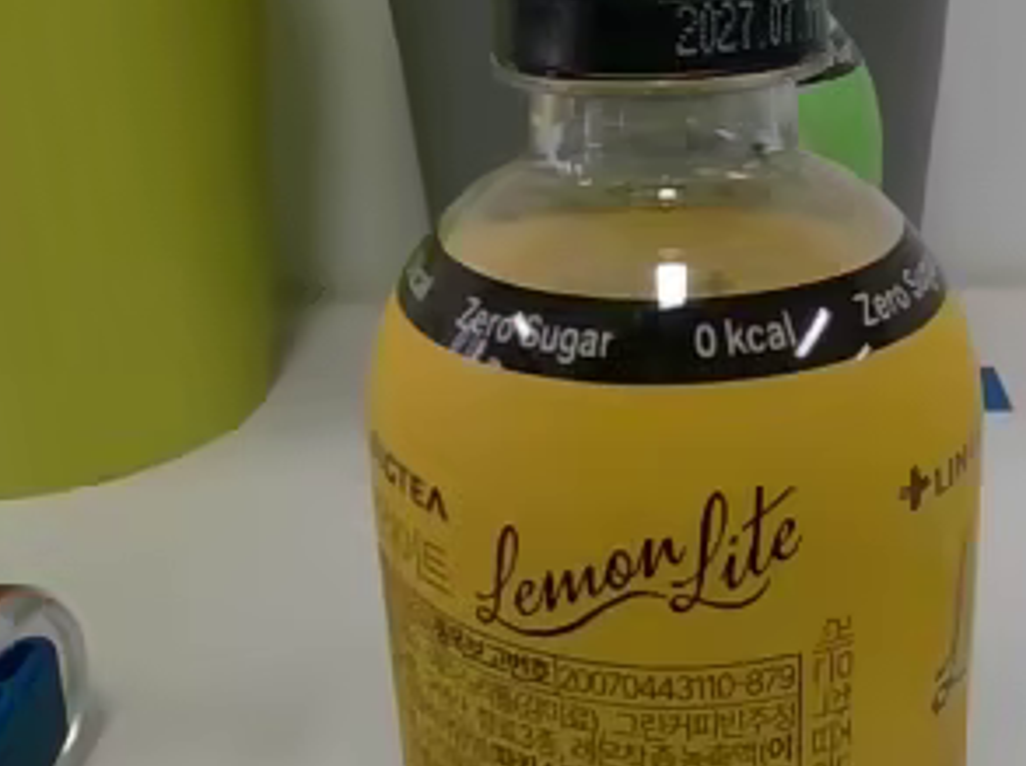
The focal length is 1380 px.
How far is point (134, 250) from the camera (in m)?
0.442
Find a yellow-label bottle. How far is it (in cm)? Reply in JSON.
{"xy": [677, 484], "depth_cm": 11.4}
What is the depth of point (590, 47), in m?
0.119
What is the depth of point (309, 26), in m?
0.560
